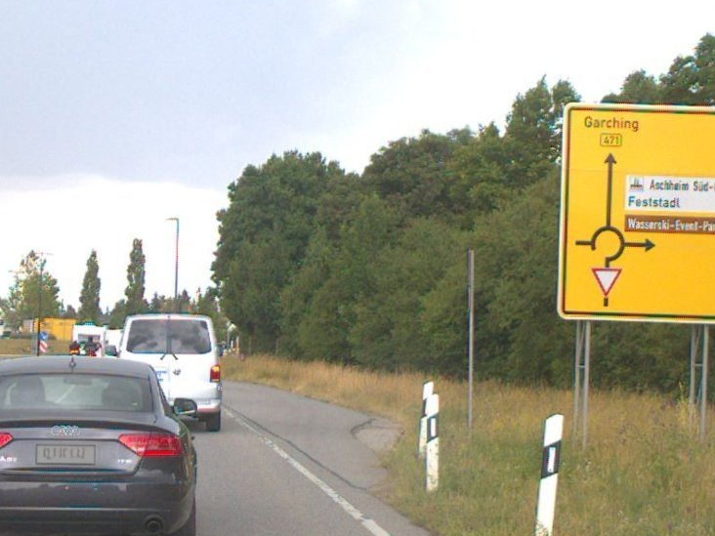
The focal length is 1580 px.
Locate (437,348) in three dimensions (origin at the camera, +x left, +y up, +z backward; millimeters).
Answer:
(-2763, -2688, -55524)

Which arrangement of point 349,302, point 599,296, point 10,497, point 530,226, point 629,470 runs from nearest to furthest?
point 10,497, point 629,470, point 599,296, point 530,226, point 349,302

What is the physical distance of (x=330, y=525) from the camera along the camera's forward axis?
13575 mm

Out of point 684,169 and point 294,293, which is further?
point 294,293

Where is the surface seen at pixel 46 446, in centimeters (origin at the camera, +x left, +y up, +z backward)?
(204, -111, -1020)

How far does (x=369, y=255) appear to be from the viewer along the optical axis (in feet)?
220

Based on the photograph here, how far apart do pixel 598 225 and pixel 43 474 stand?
13950 mm

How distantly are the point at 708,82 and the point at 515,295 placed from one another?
1846 cm

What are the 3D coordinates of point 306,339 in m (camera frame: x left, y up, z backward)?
(2.28, -2.99, -69.42)

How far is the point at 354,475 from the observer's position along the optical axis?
62.2 feet

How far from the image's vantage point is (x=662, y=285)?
22835 millimetres

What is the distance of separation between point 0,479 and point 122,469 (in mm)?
803

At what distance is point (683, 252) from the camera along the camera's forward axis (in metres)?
22.9

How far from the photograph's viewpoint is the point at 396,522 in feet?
45.9

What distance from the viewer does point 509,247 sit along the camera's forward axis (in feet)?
156

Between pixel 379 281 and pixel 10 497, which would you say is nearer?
pixel 10 497

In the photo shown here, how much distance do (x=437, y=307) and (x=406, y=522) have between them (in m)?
39.6

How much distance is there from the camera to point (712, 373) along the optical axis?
1340 inches

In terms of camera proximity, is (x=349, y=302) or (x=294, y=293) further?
(x=294, y=293)

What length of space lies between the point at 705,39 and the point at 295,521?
50456 mm

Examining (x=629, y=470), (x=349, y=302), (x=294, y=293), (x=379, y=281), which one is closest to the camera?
(x=629, y=470)

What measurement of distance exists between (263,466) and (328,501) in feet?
14.3

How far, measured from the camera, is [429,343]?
5735 cm
